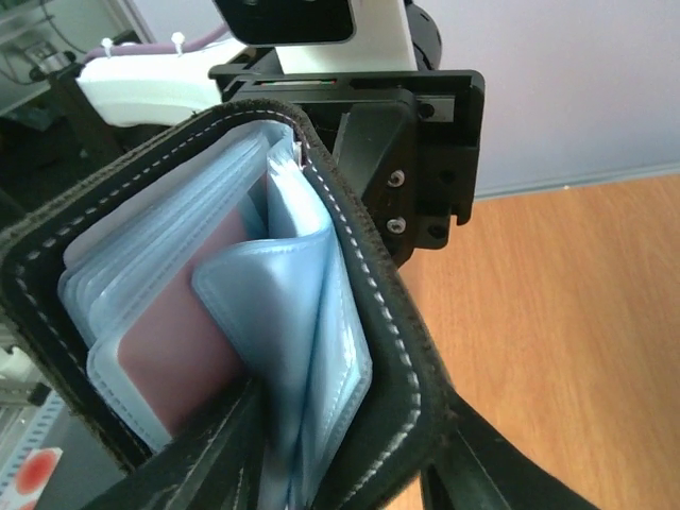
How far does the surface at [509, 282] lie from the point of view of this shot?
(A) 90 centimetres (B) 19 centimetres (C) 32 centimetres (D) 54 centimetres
(D)
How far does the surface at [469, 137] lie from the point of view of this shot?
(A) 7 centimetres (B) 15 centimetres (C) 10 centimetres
(B)
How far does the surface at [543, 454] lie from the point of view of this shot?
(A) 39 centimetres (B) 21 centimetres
(A)
